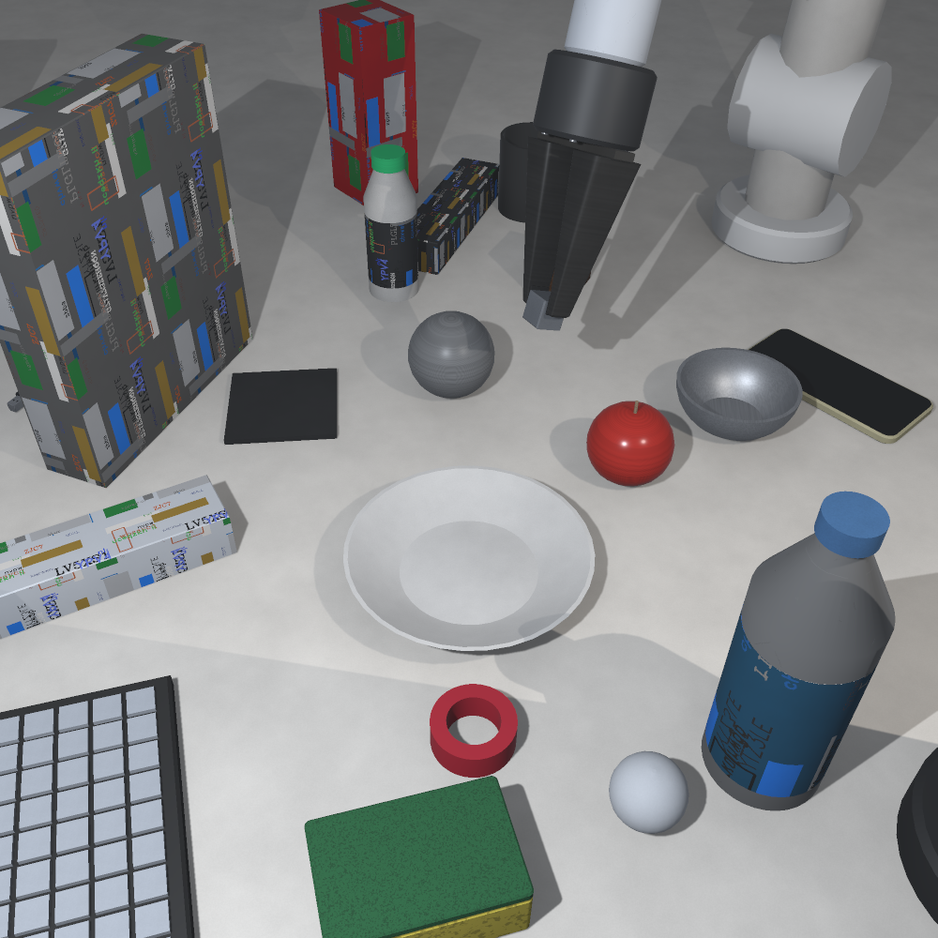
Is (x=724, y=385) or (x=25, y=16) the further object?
(x=25, y=16)

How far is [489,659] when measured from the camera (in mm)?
627

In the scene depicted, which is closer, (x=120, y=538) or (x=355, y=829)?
(x=355, y=829)

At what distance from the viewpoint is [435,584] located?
0.668 m

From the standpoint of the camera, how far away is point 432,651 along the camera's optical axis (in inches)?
24.86

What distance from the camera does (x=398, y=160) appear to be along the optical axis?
0.851 m

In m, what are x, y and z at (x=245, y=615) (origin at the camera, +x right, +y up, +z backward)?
(-0.148, -0.097, -0.651)

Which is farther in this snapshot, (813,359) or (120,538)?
(813,359)

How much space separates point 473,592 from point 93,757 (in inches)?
9.96

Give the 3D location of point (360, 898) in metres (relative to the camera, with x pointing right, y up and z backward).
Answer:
(-0.052, -0.206, -0.473)

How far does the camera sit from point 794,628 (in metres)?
0.462

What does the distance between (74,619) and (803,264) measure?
75.5 centimetres

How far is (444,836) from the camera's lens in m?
0.496

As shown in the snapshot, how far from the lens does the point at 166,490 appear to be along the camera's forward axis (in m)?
0.686

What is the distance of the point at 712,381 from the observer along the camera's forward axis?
32.45 inches

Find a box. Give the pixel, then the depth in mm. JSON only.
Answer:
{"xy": [454, 211], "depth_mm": 994}

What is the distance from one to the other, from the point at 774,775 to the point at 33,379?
0.543 meters

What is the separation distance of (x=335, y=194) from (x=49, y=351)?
506 mm
